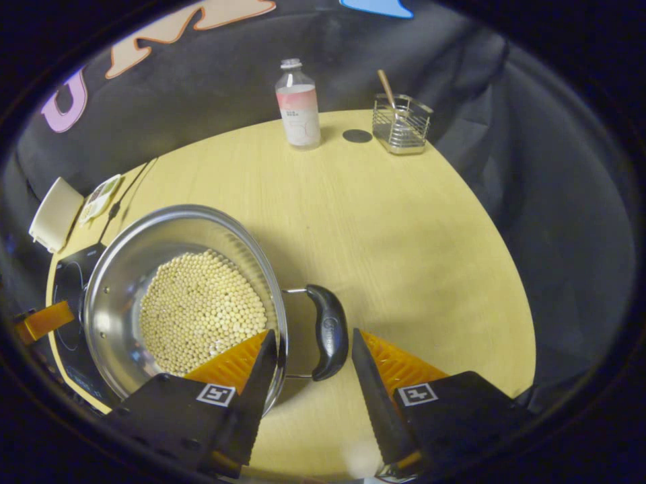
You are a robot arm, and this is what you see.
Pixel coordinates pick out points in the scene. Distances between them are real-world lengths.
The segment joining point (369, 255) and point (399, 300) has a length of 2.6 in.
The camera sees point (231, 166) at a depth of 13.5 in.
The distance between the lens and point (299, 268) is 9.3 in.
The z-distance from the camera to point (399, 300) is 8.3 in.
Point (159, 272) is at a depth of 9.0 in.
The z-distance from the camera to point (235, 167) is 13.3 in.
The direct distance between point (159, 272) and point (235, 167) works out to 9.2 in.
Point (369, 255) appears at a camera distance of 9.5 in.
